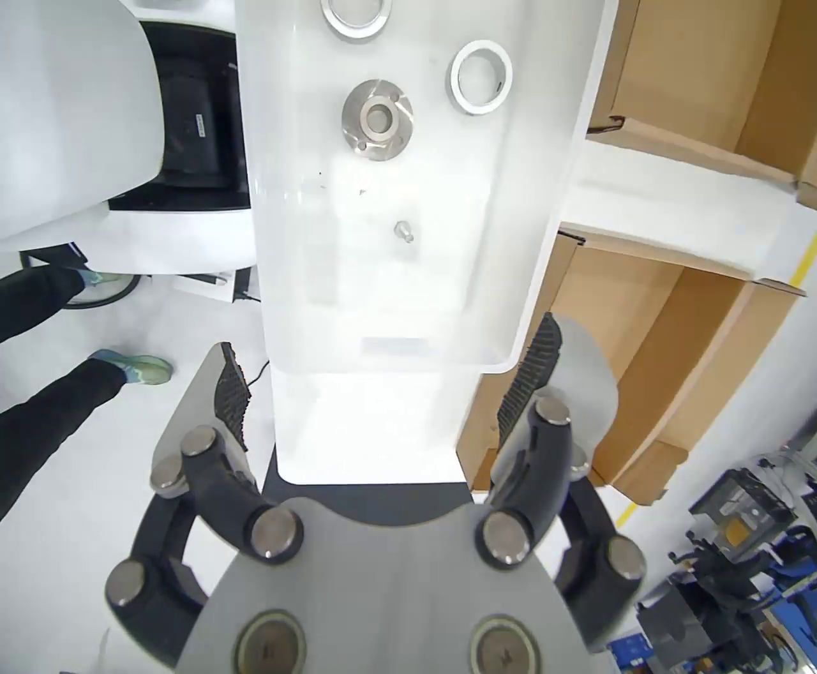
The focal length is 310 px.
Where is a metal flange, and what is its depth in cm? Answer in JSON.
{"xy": [376, 120], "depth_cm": 22.7}
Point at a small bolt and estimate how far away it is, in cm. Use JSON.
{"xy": [403, 232], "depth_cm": 28.7}
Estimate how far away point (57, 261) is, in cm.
58.5
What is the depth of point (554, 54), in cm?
22.7
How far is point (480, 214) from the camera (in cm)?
28.8
